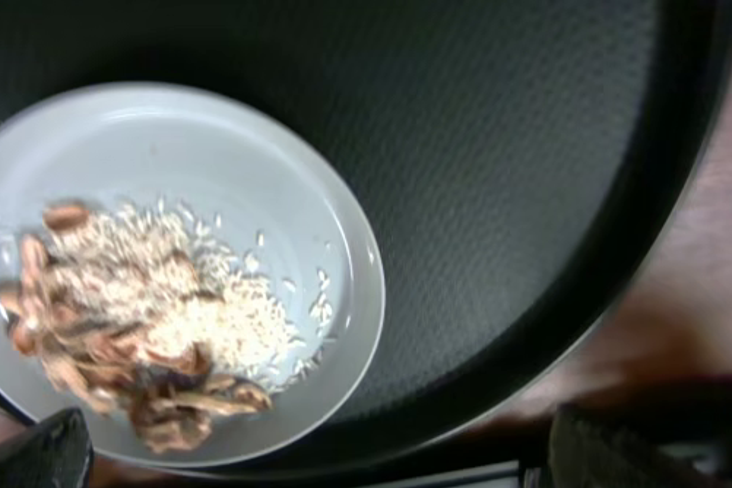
the move, not forward, that aims the claw at the pale grey plate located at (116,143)?
(A) left by 8.3 cm and up by 3.2 cm
(B) right by 8.3 cm and down by 3.2 cm
(C) right by 8.3 cm and up by 3.2 cm
(D) left by 8.3 cm and down by 3.2 cm
=> A
Is the separation between the black tray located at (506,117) and the tool tip below 7.9 cm?
(A) No
(B) Yes
=> A
How far should I advance the hand so its fingertips are level with the pale grey plate?
(A) 12.0 cm
(B) 22.1 cm
=> A
